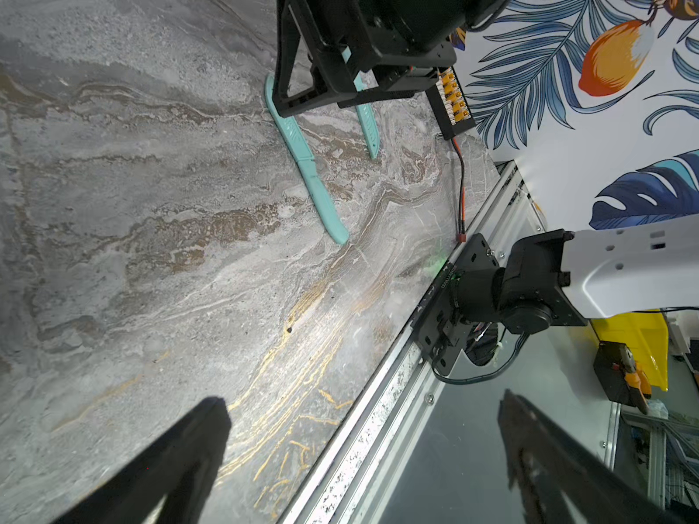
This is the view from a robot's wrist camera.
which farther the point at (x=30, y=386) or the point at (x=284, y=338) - the point at (x=284, y=338)
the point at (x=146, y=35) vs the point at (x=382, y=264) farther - the point at (x=382, y=264)
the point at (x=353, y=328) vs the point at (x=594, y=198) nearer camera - the point at (x=353, y=328)
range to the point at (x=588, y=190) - 49.1 centimetres
